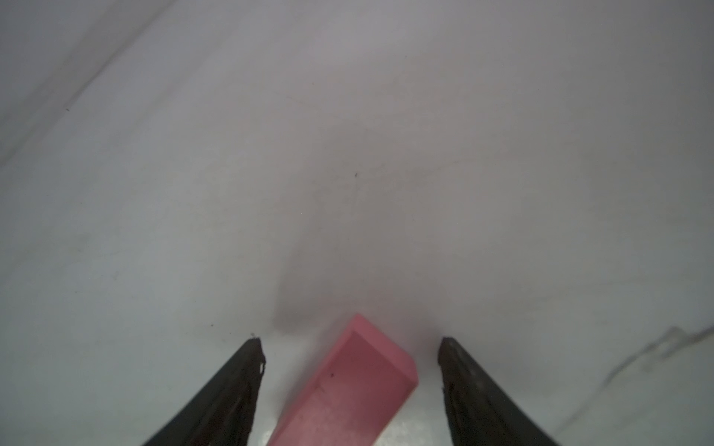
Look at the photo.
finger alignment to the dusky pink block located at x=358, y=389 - 3 millimetres right, 4 millimetres down.
